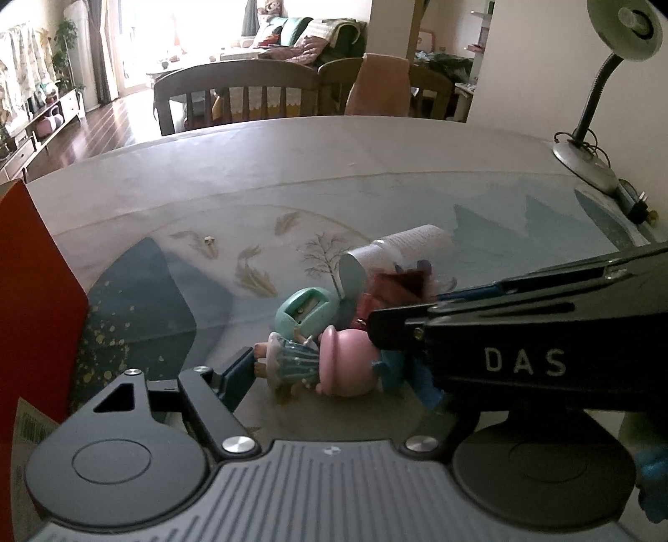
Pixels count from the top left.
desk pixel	(376, 175)
